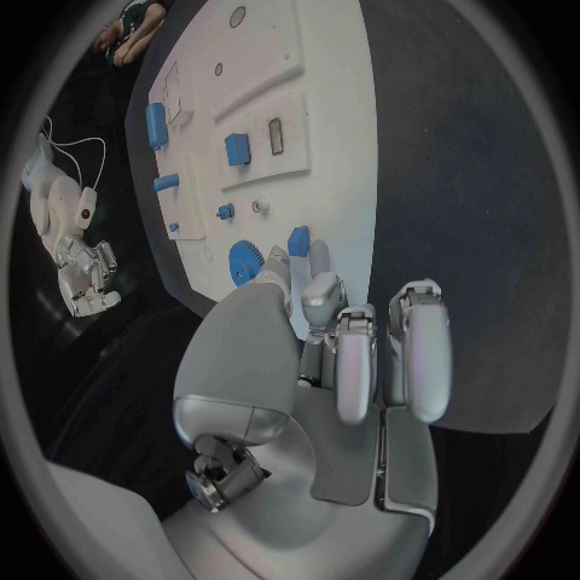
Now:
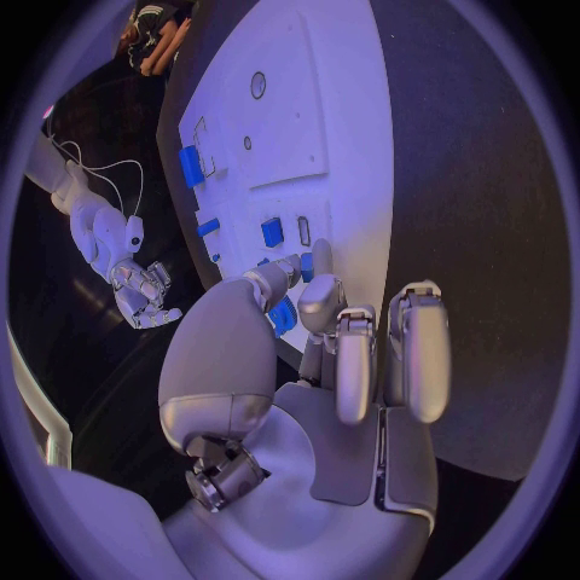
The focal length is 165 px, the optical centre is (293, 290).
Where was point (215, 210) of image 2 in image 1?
[176, 165]
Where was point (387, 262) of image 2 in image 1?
[377, 148]
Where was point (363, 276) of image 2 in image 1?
[349, 174]
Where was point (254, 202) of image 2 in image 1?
[219, 131]
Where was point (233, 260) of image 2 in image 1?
[193, 222]
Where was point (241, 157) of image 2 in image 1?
[209, 87]
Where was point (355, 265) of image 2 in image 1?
[339, 162]
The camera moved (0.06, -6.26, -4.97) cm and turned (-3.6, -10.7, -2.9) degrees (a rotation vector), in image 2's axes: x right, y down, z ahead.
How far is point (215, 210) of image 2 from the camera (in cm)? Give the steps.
Match in image 1: (176, 165)
Lens distortion: too large to triangulate
Depth by eye ~ 25.5 cm
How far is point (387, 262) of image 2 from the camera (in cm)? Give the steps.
Match in image 1: (377, 148)
Lens distortion: too large to triangulate
Depth by eye ~ 12.2 cm
